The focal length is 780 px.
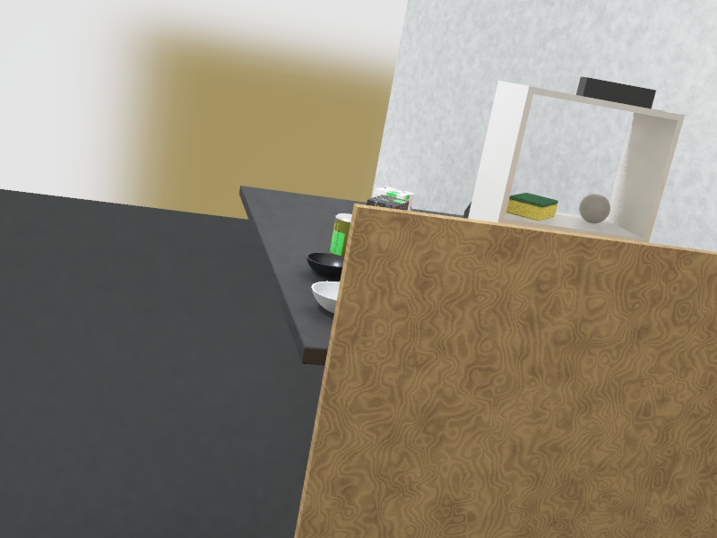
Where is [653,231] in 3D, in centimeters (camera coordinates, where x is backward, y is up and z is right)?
(-454.8, 21.8, 172.9)

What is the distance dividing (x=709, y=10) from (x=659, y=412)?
3.782 meters

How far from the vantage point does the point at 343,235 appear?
173.2 cm

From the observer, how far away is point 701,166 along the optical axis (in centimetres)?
429.6

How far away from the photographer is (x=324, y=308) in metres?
1.427

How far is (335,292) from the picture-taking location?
1497 mm

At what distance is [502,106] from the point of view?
1.396 meters

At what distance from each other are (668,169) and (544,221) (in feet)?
0.759

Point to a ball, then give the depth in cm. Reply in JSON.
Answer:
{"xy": [594, 208], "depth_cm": 143.8}

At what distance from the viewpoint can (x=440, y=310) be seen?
41.26 inches

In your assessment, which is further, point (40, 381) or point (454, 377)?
point (40, 381)

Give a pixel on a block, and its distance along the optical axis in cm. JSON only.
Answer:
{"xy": [616, 92], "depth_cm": 137.9}

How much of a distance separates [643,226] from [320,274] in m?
0.656

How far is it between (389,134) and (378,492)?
5857mm

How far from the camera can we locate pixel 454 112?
6.043 m

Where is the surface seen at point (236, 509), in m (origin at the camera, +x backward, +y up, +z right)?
(-2.350, -0.728, -0.370)

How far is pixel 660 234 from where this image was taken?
14.804ft

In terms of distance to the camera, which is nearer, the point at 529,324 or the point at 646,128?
the point at 529,324

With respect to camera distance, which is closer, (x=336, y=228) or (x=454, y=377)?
(x=454, y=377)
